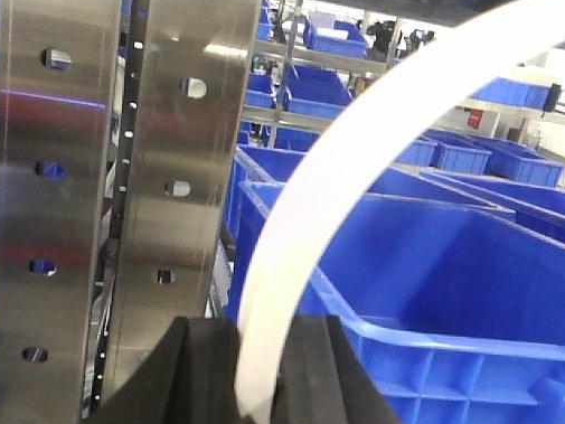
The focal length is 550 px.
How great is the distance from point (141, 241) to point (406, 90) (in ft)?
0.677

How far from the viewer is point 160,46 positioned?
23.1cm

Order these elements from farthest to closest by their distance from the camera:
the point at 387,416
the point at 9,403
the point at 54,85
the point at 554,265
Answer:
1. the point at 554,265
2. the point at 9,403
3. the point at 54,85
4. the point at 387,416

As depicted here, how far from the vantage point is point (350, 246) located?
0.689m

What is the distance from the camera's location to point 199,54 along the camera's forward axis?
23.7 centimetres

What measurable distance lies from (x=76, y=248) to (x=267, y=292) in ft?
0.603

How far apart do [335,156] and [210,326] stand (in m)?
0.042

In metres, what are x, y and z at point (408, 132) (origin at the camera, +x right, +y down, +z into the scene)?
(0.020, -0.013, 0.090)

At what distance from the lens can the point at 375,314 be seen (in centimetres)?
73.3

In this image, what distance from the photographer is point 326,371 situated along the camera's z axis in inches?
3.76

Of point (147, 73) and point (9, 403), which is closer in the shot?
point (147, 73)

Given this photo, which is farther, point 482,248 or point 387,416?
point 482,248

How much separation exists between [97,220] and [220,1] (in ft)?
0.367

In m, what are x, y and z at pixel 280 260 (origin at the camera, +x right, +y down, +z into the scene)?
(0.000, 0.008, 0.095)

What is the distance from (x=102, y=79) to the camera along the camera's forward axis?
0.223 m

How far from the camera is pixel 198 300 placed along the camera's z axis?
0.295 metres

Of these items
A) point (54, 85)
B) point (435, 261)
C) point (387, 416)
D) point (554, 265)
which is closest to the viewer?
point (387, 416)

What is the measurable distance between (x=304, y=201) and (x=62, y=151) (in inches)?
6.80

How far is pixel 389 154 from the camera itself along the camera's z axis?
0.295 ft

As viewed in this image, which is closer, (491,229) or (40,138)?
(40,138)

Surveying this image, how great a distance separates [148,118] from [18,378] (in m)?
0.154

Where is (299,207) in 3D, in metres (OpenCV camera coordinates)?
(0.003, -0.001, 0.096)

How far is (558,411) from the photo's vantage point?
32.0 cm
